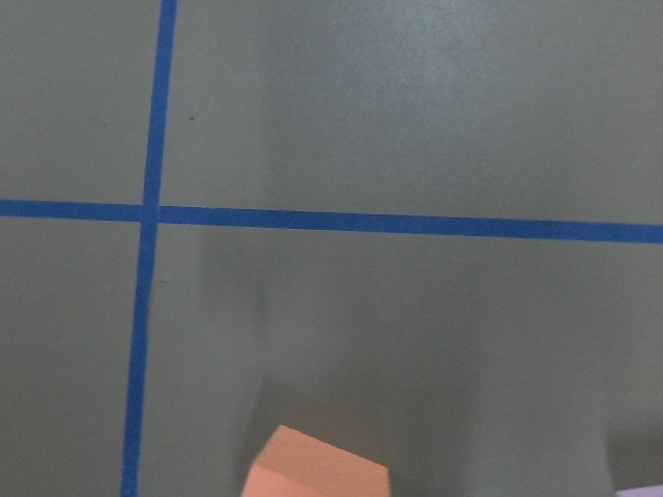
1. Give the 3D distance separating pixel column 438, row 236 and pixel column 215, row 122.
14.7 centimetres
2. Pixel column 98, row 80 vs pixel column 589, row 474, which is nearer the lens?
Pixel column 589, row 474
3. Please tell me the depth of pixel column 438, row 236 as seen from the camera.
26.8 centimetres
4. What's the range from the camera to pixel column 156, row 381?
27.7 centimetres
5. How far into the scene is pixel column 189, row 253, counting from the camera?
28.1 centimetres
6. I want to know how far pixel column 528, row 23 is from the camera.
27.2 centimetres
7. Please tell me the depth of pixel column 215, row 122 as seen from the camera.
28.5 centimetres
